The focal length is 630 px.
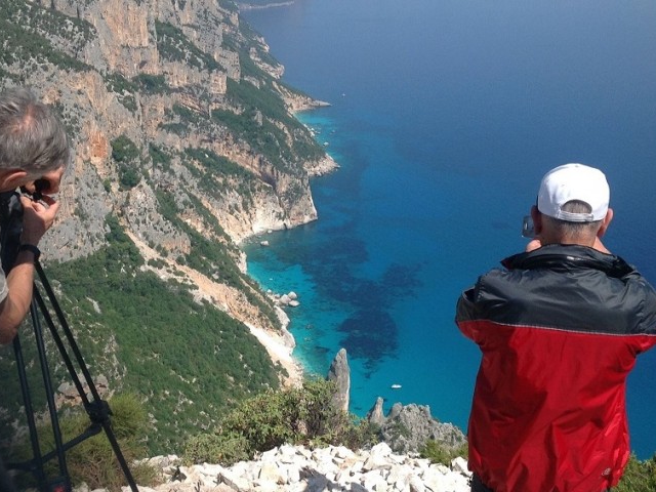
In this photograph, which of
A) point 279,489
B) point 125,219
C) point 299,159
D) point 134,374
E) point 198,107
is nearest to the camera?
point 279,489

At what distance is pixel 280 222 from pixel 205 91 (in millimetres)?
10714

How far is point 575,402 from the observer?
1.78 meters

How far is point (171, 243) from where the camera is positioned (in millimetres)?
27901

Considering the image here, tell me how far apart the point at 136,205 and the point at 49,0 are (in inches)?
344

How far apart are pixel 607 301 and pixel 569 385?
258 mm

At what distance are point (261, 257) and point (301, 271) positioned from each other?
2.90 m

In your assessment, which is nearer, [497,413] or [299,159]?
[497,413]

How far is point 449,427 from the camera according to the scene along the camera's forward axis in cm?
1741

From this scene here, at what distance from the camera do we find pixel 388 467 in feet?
13.1

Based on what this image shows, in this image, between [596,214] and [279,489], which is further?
[279,489]

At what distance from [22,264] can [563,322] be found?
1475 millimetres

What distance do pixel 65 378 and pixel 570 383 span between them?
5.79 feet

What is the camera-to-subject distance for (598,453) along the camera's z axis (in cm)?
188

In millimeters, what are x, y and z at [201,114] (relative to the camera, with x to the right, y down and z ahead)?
(-8761, -9108, 43415)

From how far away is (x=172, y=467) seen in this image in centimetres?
403

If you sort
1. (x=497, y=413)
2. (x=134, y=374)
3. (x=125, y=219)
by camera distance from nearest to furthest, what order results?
(x=497, y=413) → (x=134, y=374) → (x=125, y=219)

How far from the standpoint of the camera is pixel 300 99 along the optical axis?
70.3m

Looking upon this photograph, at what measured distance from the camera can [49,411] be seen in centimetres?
195

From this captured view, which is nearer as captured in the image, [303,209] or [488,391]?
[488,391]

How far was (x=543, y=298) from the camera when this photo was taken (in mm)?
1757

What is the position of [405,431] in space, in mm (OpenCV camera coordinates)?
(2019, 4835, 16458)

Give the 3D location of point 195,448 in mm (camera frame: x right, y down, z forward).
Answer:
(-1147, 1747, 5419)
